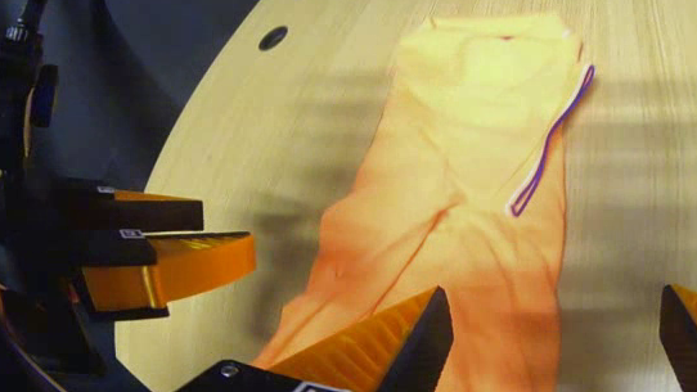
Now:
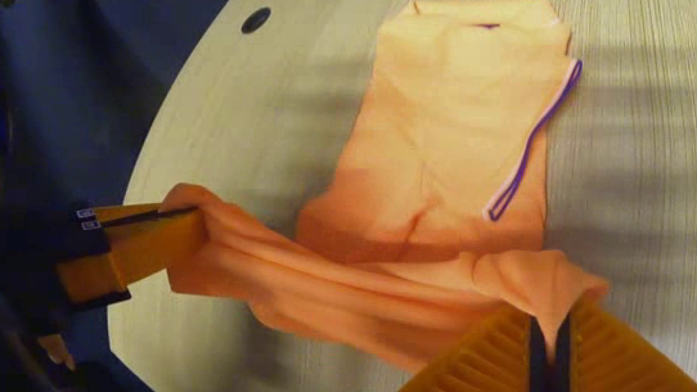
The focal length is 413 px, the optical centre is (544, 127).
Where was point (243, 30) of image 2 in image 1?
[260, 47]
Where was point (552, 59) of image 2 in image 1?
[566, 66]
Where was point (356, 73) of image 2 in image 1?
[376, 85]
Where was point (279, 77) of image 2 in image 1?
[298, 90]
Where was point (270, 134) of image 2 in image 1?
[290, 143]
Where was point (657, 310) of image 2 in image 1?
hidden
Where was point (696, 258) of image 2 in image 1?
out of view
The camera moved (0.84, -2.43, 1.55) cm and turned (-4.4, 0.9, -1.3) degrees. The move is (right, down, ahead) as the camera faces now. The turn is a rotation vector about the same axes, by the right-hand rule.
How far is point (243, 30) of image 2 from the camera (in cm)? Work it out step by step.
In image 1: (260, 47)
Lens distortion: too large to triangulate
Depth ≈ 49.0 cm
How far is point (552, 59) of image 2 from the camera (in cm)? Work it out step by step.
In image 1: (566, 66)
Lens distortion: too large to triangulate
Depth ≈ 35.0 cm
